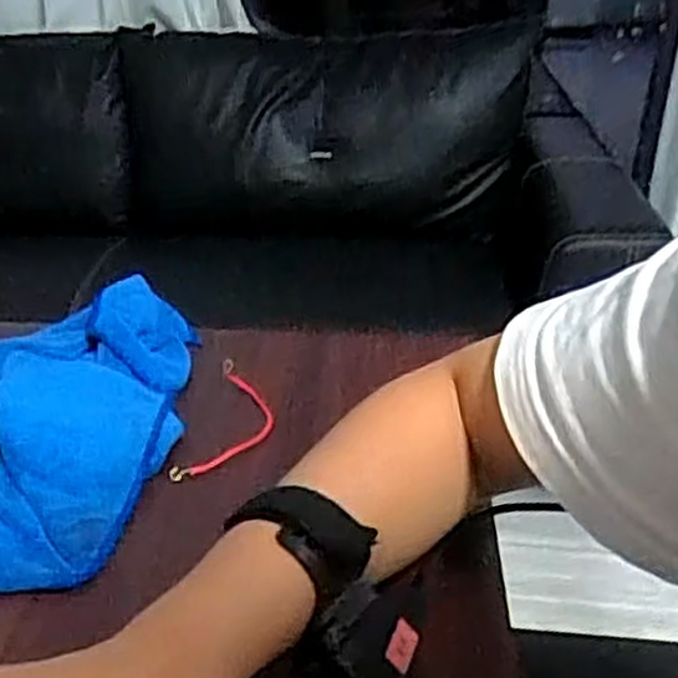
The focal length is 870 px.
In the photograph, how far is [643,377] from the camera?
331 mm

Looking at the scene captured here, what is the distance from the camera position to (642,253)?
4.766ft

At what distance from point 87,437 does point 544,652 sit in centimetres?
31.2

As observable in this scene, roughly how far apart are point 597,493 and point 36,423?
32.1 cm

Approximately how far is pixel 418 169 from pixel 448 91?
16.9cm

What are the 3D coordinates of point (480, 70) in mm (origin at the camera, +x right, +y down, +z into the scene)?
(288, -557, 1958)

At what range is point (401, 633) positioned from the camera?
35.9 cm

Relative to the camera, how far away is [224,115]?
2.390m

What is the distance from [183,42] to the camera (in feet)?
7.007

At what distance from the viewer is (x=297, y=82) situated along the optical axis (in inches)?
92.84

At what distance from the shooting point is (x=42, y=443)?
495 mm

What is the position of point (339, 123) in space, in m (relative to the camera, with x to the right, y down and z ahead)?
(-0.008, -0.493, 2.110)

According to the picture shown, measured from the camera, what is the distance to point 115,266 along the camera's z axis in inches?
100.30

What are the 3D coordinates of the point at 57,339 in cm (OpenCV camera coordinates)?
(-20.5, 0.0, 62.1)

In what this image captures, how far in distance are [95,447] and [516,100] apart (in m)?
1.771

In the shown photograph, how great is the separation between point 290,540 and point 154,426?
0.214 metres

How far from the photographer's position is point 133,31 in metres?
2.125

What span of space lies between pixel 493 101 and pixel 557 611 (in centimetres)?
159.1
